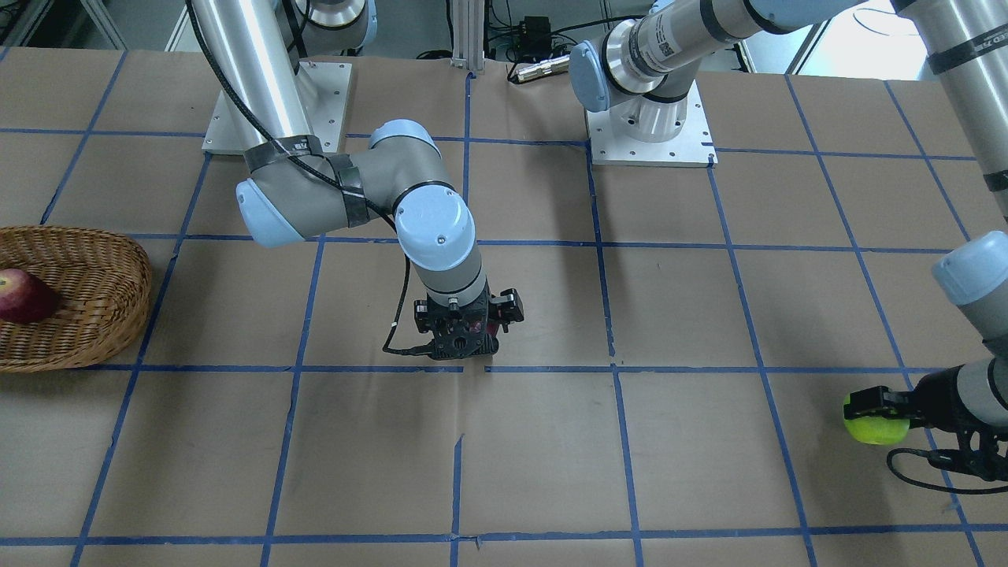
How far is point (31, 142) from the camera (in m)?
1.038
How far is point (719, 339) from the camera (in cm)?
90.1
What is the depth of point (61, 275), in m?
0.888
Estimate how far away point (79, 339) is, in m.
0.828
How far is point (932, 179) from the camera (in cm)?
109.5
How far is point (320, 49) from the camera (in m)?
0.972
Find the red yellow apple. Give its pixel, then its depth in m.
(24, 299), 0.799 m
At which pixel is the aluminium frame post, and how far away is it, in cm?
(467, 16), 108.9 cm
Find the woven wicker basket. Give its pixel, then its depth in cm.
(103, 279), 88.5 cm
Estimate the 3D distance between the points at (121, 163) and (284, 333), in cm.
50.7
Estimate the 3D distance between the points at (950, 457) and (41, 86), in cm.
163.1
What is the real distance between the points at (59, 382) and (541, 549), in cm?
74.0
